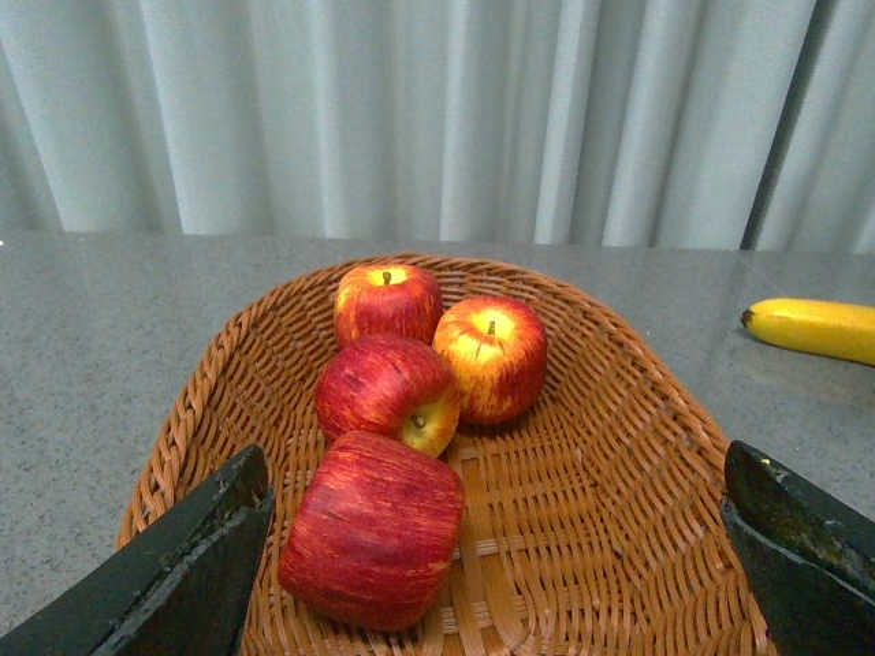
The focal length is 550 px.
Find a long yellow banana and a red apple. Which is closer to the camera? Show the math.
Long yellow banana: pixel (830, 328), depth ≈ 40.9 cm
Red apple: pixel (490, 338), depth ≈ 29.3 cm
Compare the depths: 29.3 < 40.9
Answer: red apple
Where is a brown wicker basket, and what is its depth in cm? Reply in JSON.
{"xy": [596, 552], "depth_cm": 24.8}
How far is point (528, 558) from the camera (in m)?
0.248
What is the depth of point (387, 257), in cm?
38.5
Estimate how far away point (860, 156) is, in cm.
59.6
